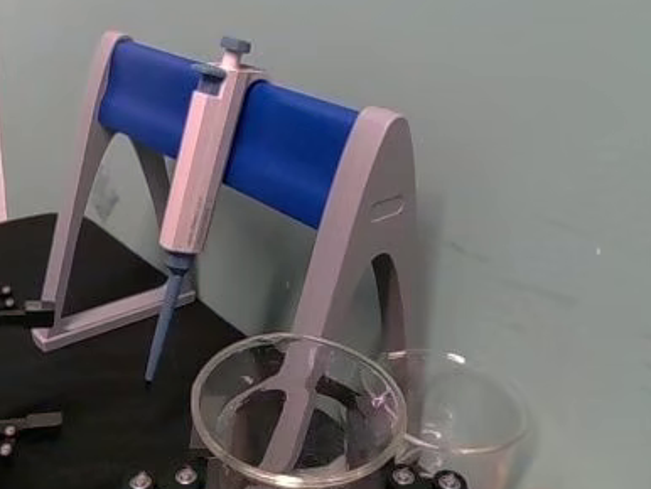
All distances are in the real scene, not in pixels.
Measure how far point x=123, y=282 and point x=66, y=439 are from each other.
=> Approximately 10 inches.
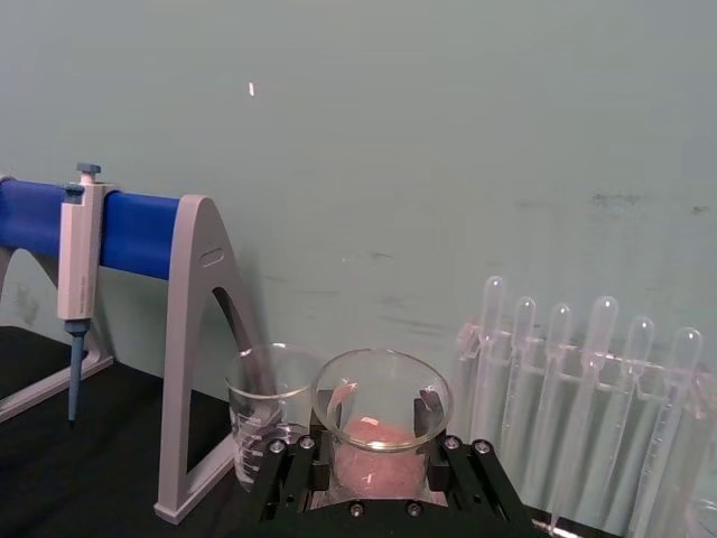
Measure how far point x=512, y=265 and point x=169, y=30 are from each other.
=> Approximately 15 inches.
